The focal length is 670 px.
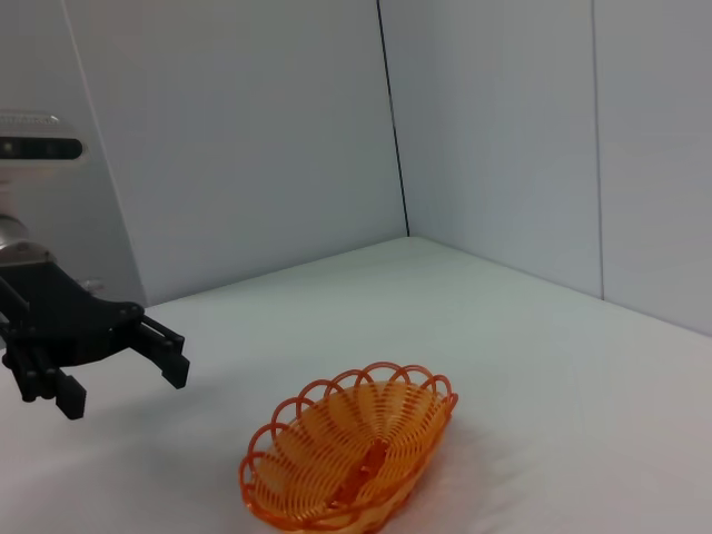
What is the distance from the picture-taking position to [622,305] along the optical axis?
68.2cm

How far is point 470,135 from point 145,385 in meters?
0.475

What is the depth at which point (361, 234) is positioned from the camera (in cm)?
102.2

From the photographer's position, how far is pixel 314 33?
0.918 meters

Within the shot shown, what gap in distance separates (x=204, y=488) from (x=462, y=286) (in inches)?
16.20

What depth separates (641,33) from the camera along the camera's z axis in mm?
566

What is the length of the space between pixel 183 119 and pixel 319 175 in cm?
20.4

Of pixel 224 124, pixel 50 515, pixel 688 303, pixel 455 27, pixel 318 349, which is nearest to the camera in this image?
pixel 50 515

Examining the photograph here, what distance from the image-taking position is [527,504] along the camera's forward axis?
0.424m

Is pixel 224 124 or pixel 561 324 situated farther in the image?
pixel 224 124

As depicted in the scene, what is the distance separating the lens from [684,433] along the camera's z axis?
470mm

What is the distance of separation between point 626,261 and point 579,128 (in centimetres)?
13.8

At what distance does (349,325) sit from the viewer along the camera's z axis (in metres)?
0.740

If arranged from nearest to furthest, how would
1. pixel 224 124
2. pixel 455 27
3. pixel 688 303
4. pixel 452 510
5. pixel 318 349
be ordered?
pixel 452 510
pixel 688 303
pixel 318 349
pixel 455 27
pixel 224 124

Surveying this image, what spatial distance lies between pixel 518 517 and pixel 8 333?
358 millimetres

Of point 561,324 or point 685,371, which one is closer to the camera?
point 685,371

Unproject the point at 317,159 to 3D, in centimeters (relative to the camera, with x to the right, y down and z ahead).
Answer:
(-6.6, -15.6, 96.5)

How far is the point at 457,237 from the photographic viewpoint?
0.930 metres

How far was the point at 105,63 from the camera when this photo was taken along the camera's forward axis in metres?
0.824

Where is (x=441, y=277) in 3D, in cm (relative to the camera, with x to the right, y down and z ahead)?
(9.7, 1.1, 84.2)

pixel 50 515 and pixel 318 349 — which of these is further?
pixel 318 349

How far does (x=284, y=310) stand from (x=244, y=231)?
18.4 cm

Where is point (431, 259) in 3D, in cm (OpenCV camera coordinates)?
(9.2, -1.2, 91.6)
